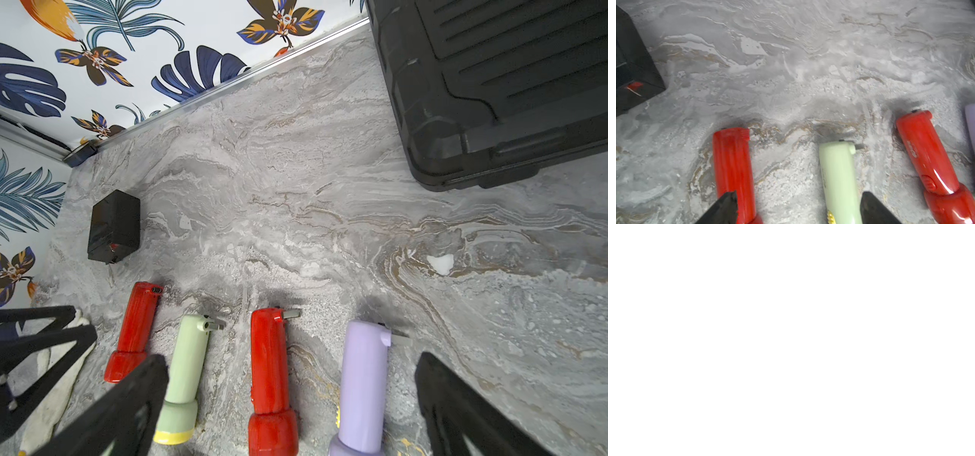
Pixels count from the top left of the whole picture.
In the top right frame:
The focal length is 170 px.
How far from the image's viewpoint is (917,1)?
0.809 feet

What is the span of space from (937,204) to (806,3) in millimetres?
281

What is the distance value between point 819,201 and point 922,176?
12.6 centimetres

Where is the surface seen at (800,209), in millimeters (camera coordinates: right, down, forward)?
(6, 108, 211)

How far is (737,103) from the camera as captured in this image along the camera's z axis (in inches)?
8.33

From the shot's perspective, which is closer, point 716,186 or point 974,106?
point 716,186

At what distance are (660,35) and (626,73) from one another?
0.07 metres

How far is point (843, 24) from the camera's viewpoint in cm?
23.3

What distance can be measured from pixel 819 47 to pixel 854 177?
0.15m

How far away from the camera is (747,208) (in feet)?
0.58

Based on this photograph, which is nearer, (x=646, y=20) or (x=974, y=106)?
(x=646, y=20)

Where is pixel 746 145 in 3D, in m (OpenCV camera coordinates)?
(-0.052, 0.032, 0.188)

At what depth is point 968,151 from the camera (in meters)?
0.24

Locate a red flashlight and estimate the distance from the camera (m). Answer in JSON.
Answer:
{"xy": [733, 161], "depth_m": 0.178}

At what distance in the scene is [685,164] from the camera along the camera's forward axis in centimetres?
20.2

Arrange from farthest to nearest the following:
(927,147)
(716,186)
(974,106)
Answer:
(974,106) > (927,147) > (716,186)

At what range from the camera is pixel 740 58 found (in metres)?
0.22

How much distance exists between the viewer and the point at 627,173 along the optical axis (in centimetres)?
19.6

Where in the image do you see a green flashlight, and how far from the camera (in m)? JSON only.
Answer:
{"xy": [838, 185], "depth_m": 0.187}
